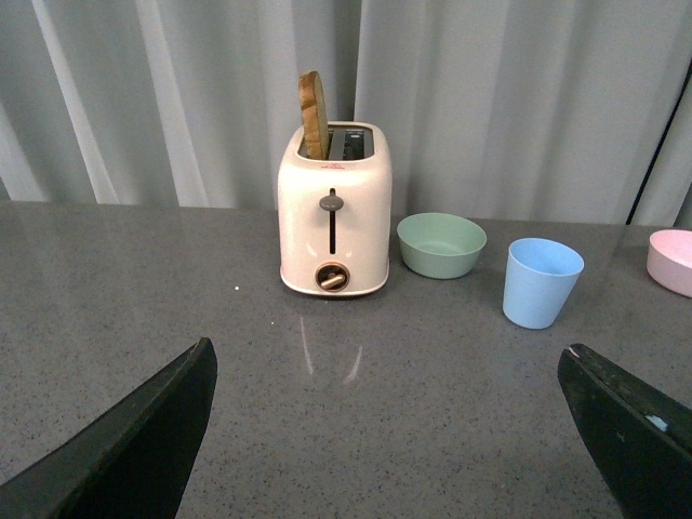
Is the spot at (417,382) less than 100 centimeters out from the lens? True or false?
True
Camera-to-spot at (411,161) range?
Around 72.0 centimeters
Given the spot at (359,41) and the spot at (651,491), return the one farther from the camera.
The spot at (359,41)
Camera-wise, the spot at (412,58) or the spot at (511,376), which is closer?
The spot at (511,376)
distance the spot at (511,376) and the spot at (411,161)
Around 41.1 centimeters
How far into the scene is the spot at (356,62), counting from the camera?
Around 62.0 centimeters
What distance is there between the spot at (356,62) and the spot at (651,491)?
Around 64.0 centimeters
